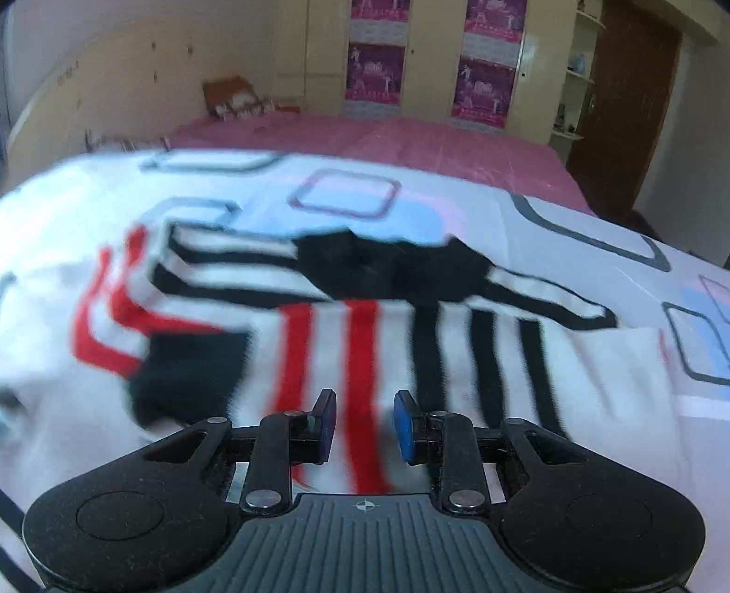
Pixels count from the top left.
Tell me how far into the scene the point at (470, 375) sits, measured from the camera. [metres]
The point at (470, 375) appears at a camera distance of 0.188 metres.
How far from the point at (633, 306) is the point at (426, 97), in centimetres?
The point at (633, 306) lies at a distance from the point at (426, 97) of about 228.2 centimetres.
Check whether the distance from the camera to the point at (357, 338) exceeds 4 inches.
Yep.
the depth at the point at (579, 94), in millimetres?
Seen from the camera, the point at (579, 94) lies at a depth of 2046 millimetres.
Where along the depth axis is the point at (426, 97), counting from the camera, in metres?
The point at (426, 97) lies at roughly 2.085 metres from the camera.
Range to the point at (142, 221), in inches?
The camera sees the point at (142, 221) at a depth of 12.7 inches.
